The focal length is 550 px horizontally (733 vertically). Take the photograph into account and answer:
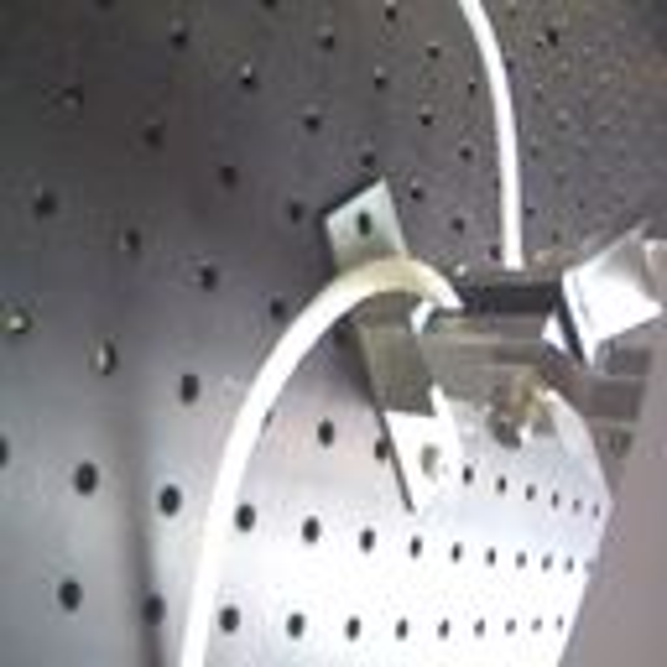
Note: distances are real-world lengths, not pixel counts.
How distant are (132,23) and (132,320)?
65 mm

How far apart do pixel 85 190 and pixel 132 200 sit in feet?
0.04

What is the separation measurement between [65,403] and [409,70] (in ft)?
0.50

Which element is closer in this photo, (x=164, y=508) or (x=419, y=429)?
(x=164, y=508)

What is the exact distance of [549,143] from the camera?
263mm

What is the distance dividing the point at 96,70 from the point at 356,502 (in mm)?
133

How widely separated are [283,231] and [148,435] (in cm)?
6.3

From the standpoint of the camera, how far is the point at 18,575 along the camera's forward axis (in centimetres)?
12.2

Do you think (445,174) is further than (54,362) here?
Yes

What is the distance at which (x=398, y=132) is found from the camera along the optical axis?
7.86 inches

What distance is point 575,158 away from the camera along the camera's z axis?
279 millimetres

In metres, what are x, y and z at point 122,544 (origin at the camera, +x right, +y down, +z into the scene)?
(-0.056, 0.044, 0.138)

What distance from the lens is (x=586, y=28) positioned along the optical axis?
11.73 inches

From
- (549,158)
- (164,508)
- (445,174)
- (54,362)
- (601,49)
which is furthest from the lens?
(601,49)

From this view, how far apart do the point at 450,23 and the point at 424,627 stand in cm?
19.0

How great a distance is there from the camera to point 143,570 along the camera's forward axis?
0.464 ft

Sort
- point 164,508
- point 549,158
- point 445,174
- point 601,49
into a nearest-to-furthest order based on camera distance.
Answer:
point 164,508
point 445,174
point 549,158
point 601,49

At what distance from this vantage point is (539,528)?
250 millimetres

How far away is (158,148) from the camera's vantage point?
5.88 inches

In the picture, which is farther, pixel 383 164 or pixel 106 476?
pixel 383 164

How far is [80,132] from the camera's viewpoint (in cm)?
13.4

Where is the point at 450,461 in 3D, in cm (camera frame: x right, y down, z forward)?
(4.6, 3.7, 20.2)

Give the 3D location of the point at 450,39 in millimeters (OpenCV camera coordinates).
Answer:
(53, -95, 220)
